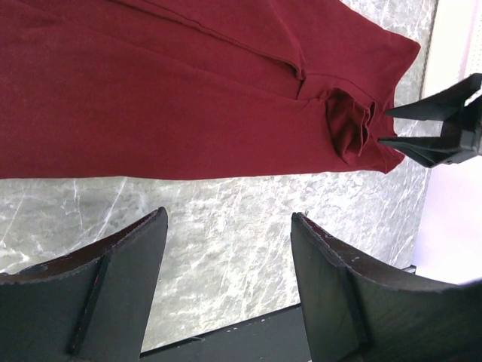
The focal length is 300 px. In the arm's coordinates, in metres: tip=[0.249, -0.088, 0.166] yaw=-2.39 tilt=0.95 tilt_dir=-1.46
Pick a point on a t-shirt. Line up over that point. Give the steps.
T-shirt: at (151, 98)
Going straight down, the gripper lands at: (125, 178)
Gap right in the picture ≈ 0.024 m
Gap up in the picture ≈ 0.072 m
Picture right, in the arm's axes = (cos(yaw), sin(yaw)) = (cos(-2.39), sin(-2.39)) = (-0.731, -0.683)
Picture up, in the arm's axes = (-sin(yaw), cos(yaw)) = (0.683, -0.731)
Move = gap right × picture right + gap up × picture up = 0.024 × (-0.731, -0.683) + 0.072 × (0.683, -0.731) = (0.032, -0.069) m
Goal = tip + move = (0.249, -0.088) + (0.032, -0.069) = (0.281, -0.157) m
Distance to move = √(0.032² + (-0.069)²) = 0.076 m
Already lined up (within 0.02 m)? 0.076 ≥ 0.02, so no
